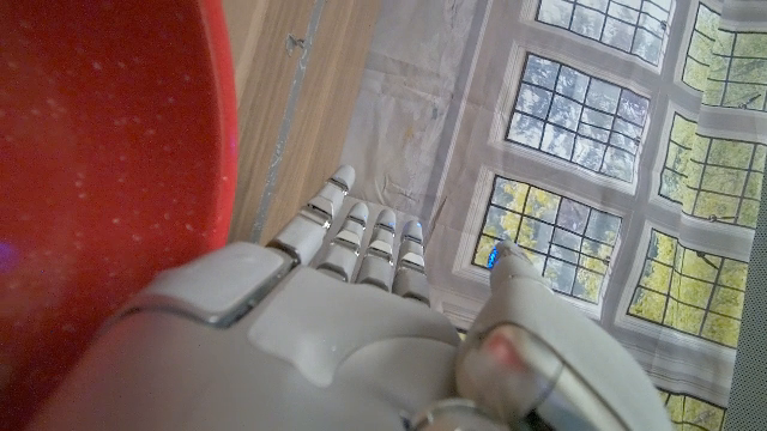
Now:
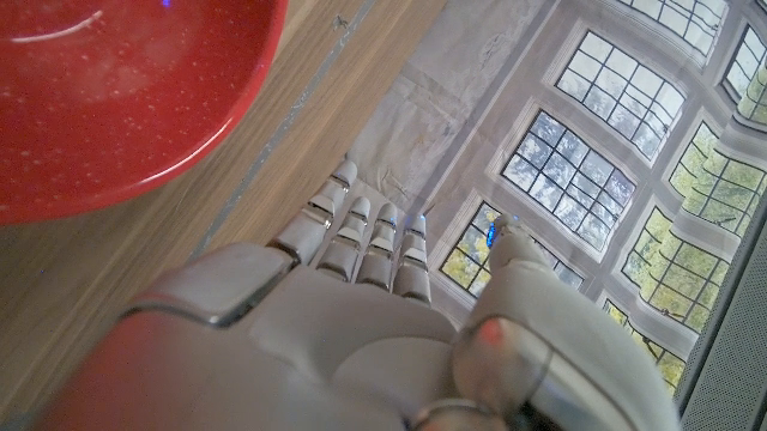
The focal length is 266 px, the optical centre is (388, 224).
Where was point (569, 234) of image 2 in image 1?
[594, 176]
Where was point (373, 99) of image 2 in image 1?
[347, 109]
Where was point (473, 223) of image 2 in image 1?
[493, 202]
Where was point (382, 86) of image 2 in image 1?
[352, 90]
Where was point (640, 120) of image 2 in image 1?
[634, 26]
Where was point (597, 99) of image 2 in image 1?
[584, 20]
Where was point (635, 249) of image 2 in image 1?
[667, 166]
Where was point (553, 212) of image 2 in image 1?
[571, 160]
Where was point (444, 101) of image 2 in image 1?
[421, 81]
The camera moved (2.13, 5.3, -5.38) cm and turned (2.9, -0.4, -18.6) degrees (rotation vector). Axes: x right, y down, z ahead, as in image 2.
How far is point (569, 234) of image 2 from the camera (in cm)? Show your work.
Same point in image 1: (594, 176)
Lens distortion: small
With the camera's turn undone = (594, 176) rotated by (-2.9, 0.4, 18.6) degrees = (599, 258)
Shift in x = 599 − 569 = 30 px
Pixels from centre = 599 − 388 = 211 px
Depth = (focal length × move right − pixels from centre × move ahead) ÷ shift = (266 × 2.13 − 211 × (-5.38)) ÷ 30 = (566.58 − (-1135.18)) ÷ 30 = 1701.76 ÷ 30 = 56.7 cm
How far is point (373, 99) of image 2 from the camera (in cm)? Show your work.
Same point in image 1: (347, 109)
Lens distortion: small, but non-square pixels can throw off triangulation
Estimated depth ≈ 53.4 cm
